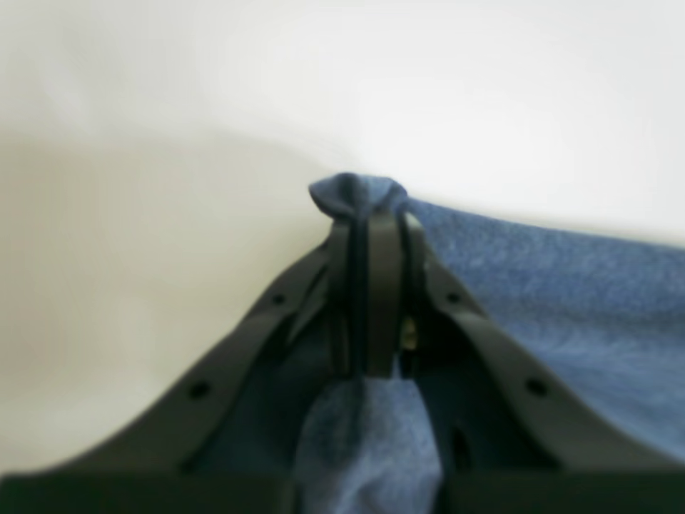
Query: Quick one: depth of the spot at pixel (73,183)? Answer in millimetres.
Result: Somewhere near 128 mm.
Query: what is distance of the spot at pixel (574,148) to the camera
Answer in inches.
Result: About 6 in.
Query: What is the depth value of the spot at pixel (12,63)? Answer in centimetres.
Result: I'd say 13 cm.
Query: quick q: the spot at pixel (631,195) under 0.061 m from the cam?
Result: No.
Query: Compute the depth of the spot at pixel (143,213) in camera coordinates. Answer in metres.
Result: About 0.13 m.
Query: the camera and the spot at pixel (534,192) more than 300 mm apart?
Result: No.
